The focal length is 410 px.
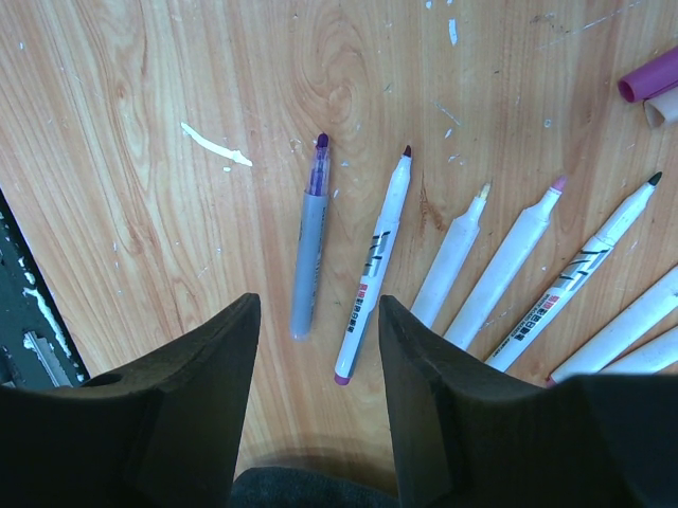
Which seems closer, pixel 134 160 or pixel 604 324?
pixel 134 160

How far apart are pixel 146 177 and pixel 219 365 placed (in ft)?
0.41

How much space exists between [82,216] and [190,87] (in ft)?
0.28

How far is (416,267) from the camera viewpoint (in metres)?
0.20

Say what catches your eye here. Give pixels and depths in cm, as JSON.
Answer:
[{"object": "white barrel", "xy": [373, 270], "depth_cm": 19.3}, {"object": "purple cap", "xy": [652, 77], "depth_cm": 15.1}, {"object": "grey barrel", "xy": [309, 238], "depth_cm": 18.7}]

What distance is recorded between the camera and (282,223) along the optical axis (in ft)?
0.64

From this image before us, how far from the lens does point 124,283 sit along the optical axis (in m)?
0.22

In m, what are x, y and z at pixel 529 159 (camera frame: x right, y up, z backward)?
(0.083, 0.039, -0.175)

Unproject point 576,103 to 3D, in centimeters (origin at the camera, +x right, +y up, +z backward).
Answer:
(9.7, 6.0, -16.4)

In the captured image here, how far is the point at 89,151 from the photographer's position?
0.607ft

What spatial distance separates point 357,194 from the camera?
187mm

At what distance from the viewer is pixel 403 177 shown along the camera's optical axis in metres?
0.17

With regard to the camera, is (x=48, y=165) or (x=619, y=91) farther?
(x=48, y=165)

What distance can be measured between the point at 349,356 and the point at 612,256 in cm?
13.7

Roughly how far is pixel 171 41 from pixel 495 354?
210 mm

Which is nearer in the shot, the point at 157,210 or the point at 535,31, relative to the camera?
the point at 535,31

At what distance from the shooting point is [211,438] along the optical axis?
0.09m

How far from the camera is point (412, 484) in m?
0.09
